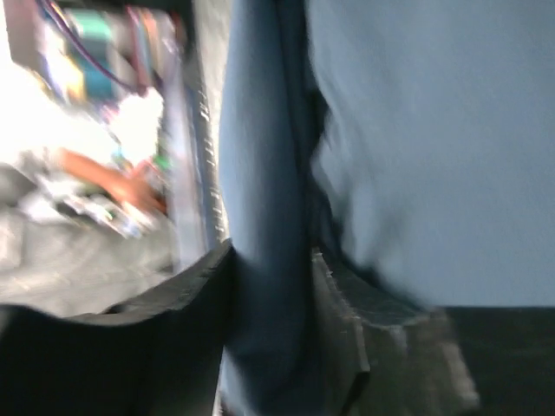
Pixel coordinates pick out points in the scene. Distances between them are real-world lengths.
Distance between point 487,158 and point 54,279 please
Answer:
100.4 cm
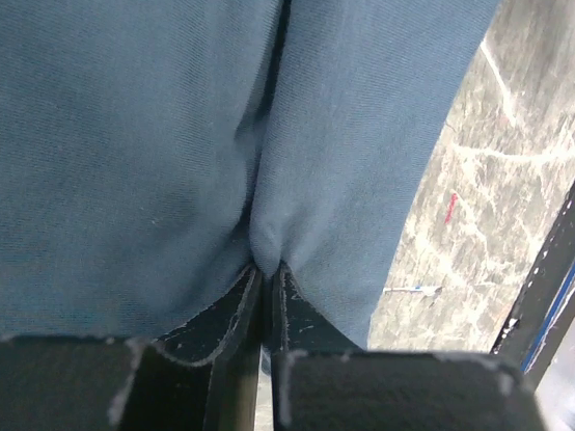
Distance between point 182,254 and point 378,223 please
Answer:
8.4 cm
